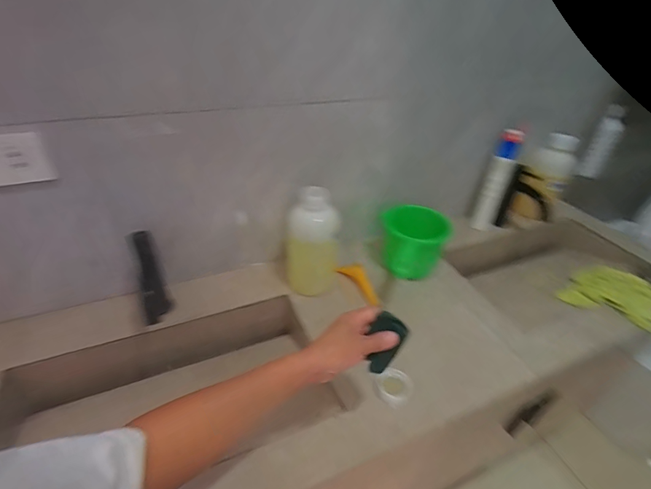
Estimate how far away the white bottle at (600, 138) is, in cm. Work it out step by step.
Edges: (622, 106), (585, 178)
Physical size ~ 24.8 cm
Size in pixels = sqrt((622 - 585)**2 + (178 - 106)**2) = 81 px
Focal length ~ 350 px
Distance = focal length * physical size / size in pixels = 350 * 24.8 / 81 = 107.2 cm
